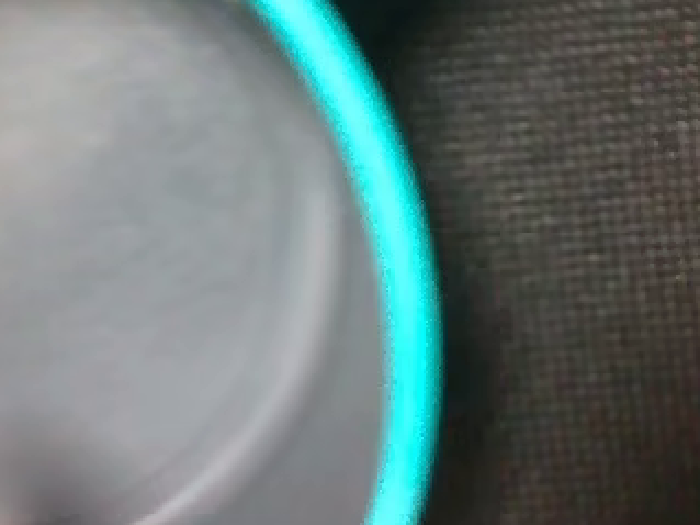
camera to the spot at (3,460) distance pls
Approximately 18.3 cm.
How far away does the point located at (3,288) sit from the point where this was shot?
The camera is 17.8 cm from the point located at (3,288).
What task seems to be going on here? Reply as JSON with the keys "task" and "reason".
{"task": "unclear", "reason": "The view is a blurry close-up and no action can be seen."}
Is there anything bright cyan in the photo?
Yes, a curved band.
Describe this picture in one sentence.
A blurry close-up shows a smooth grey surface with a bright cyan curved edge, next to a dark, woven-looking surface.
Camera distance of the spot at (238,80)?
17.2 cm or so.
